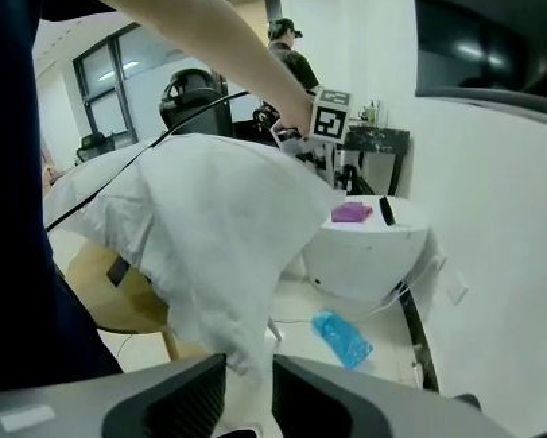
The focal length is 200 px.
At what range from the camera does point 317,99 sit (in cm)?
34.1

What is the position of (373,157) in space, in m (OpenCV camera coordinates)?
(0.865, -0.552, 1.702)

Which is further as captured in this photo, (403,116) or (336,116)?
(403,116)

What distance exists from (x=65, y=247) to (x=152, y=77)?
8.731 feet

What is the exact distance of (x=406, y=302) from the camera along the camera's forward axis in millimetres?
994

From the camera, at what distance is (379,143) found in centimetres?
115.6

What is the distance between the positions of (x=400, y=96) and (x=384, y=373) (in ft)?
5.268

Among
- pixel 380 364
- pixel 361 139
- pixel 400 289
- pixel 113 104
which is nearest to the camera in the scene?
pixel 380 364

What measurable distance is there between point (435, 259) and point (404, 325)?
40.2 cm

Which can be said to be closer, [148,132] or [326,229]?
[326,229]

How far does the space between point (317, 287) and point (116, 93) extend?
3.998 metres

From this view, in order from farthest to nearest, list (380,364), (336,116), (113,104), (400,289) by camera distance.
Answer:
(113,104) → (400,289) → (380,364) → (336,116)

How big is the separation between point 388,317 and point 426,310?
22.1cm

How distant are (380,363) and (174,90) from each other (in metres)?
1.599

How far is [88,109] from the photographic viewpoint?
105.86 inches

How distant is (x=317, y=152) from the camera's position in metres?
0.408

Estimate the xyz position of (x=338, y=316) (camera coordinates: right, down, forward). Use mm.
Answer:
(351, 492, 961)

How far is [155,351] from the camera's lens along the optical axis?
77.8 centimetres

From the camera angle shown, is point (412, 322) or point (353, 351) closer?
point (353, 351)

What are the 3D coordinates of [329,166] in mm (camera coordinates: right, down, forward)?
(116, -110, 422)

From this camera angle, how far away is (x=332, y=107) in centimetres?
33.4

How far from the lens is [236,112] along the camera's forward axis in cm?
272.2

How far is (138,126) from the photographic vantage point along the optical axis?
2.876 metres
